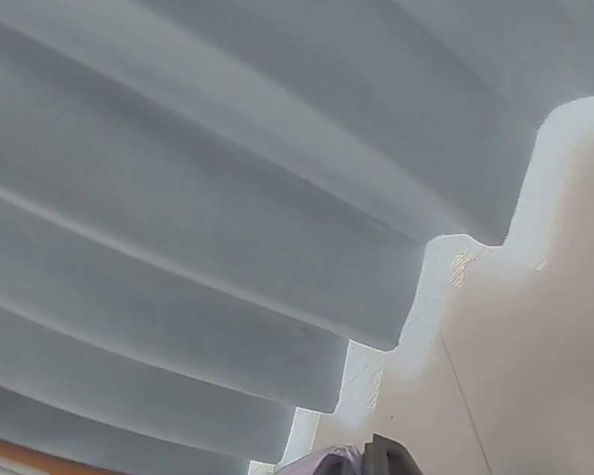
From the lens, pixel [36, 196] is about 14 inches away.
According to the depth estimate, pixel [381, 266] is 18 inches from the camera.
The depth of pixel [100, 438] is 26 inches.
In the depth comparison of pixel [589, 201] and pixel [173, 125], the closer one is pixel [589, 201].
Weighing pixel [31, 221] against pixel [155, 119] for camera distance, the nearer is pixel [155, 119].
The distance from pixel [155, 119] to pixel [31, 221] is 9 inches.
